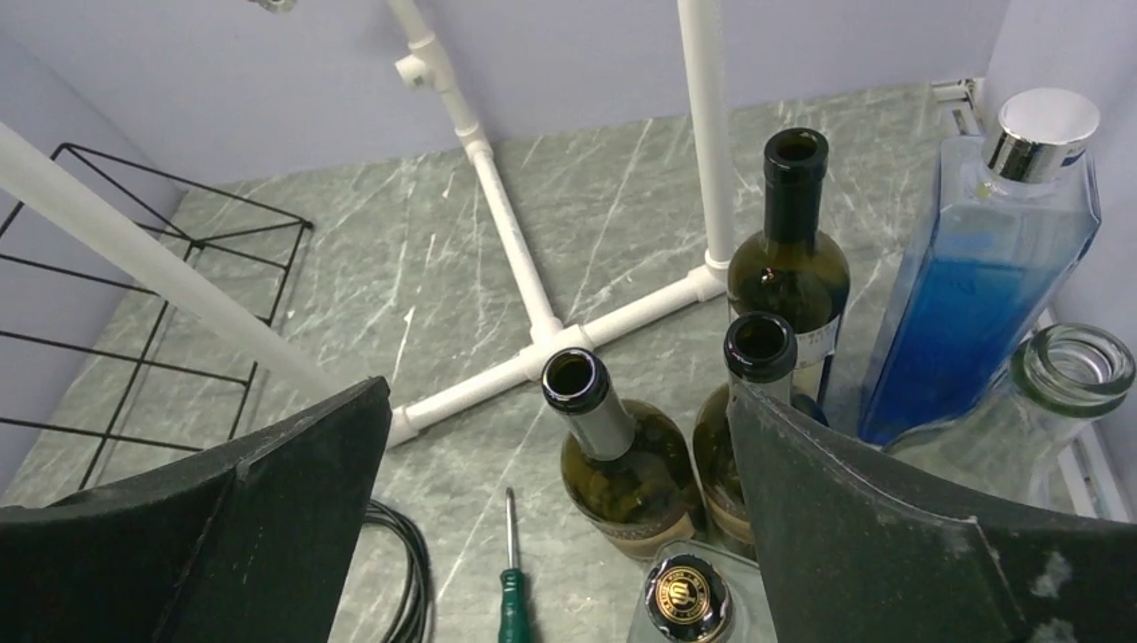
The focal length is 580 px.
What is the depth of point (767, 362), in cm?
22.5
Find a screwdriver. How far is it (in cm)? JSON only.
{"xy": [515, 615], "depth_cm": 45.5}
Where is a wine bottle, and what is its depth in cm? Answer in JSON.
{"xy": [787, 275], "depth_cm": 33.7}
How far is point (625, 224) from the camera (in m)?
0.67
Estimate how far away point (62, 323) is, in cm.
79.0
